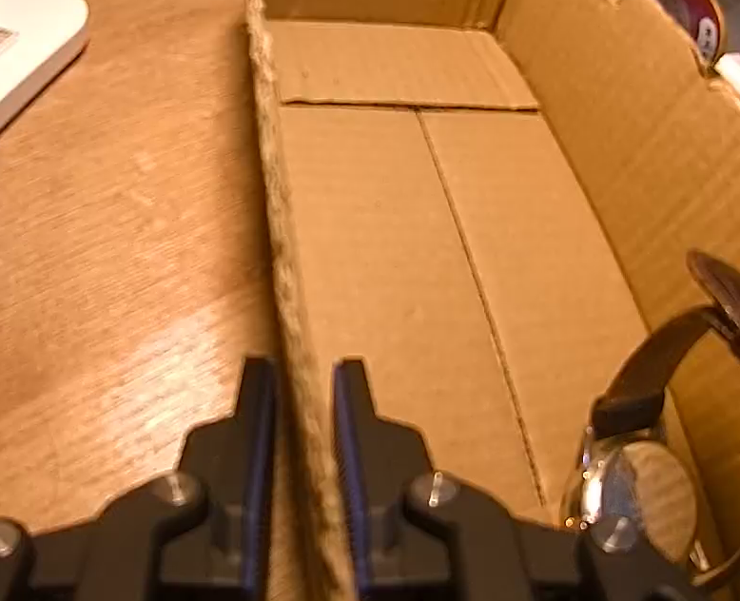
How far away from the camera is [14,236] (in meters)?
0.13

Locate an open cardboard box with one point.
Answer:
[290,225]

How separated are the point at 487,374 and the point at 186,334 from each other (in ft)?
0.25

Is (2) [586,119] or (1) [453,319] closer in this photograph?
(1) [453,319]

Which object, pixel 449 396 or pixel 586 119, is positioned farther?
pixel 586 119

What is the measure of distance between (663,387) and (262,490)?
0.321 feet

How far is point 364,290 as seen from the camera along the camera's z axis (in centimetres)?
15.4

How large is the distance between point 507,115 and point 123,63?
144 millimetres

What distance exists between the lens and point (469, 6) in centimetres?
22.4

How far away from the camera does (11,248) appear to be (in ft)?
0.43

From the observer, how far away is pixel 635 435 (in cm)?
13.6

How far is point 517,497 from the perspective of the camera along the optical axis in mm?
132

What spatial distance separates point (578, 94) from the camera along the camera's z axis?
0.626ft

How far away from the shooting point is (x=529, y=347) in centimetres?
15.6

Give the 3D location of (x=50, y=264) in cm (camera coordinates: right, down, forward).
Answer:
(-8.2, -0.8, 13.4)

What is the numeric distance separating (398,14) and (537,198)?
0.10 metres

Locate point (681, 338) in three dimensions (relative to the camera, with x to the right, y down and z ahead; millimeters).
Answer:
(68, 10, 113)

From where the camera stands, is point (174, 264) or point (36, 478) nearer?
point (36, 478)
